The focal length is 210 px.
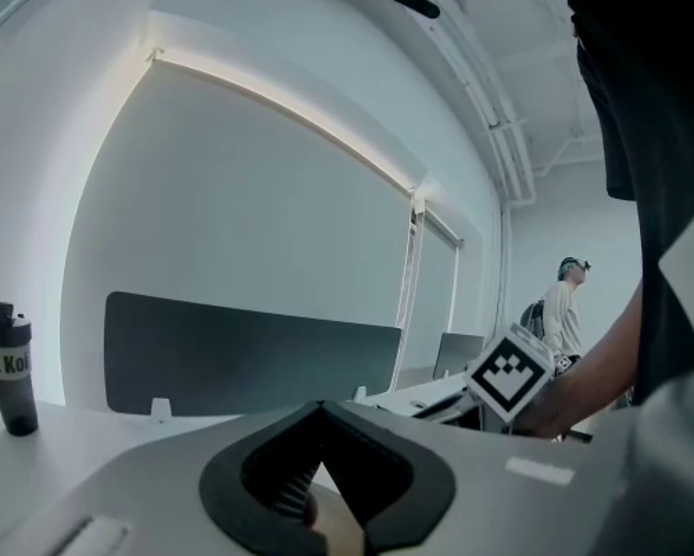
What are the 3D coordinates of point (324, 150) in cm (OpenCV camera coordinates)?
(-7.7, -48.4, 73.9)

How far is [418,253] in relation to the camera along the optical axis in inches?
46.82

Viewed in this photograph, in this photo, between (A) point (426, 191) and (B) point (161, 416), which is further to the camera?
(A) point (426, 191)

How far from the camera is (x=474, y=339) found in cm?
130.9

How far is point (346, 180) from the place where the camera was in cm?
80.7

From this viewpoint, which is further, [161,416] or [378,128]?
[378,128]

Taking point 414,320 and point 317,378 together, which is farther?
point 414,320

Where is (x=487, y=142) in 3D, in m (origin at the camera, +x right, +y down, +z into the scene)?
(1.413, -1.363, 1.750)

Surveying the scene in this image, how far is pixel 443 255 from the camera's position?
1434mm

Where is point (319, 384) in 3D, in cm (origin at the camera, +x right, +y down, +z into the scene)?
(-6.8, 28.0, 50.4)

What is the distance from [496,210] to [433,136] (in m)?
1.527

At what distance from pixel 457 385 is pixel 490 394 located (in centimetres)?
95.6

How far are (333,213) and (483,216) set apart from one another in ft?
5.789

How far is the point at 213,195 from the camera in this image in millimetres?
486

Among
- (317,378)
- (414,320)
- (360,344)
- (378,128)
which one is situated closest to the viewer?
(317,378)

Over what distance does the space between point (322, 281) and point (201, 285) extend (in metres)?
0.386

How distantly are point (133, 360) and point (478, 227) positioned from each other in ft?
7.048

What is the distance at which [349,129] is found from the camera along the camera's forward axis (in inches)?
30.62

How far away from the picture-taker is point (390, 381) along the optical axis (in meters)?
0.705

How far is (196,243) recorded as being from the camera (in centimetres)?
45.7

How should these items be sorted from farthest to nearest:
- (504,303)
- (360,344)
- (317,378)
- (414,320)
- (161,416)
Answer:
(504,303) > (414,320) > (360,344) > (317,378) > (161,416)

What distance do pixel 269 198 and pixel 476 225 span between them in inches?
66.97

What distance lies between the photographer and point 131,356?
236 millimetres
